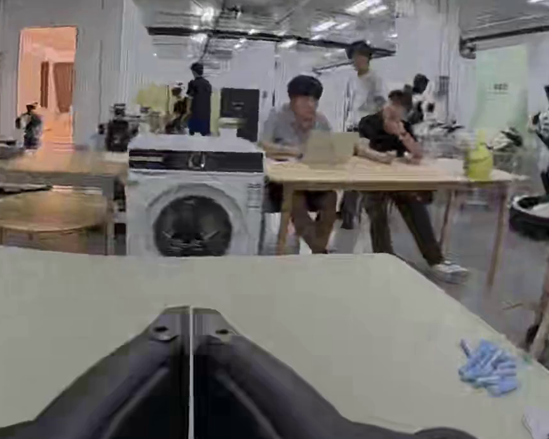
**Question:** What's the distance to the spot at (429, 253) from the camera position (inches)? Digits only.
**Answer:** 95.4

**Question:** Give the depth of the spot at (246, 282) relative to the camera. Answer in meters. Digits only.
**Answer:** 0.984

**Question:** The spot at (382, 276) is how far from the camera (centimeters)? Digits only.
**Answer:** 108.3

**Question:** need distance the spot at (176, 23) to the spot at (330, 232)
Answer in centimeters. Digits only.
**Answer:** 699.6

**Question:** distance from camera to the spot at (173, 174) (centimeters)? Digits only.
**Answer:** 143.0

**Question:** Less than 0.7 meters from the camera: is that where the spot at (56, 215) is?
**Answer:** no

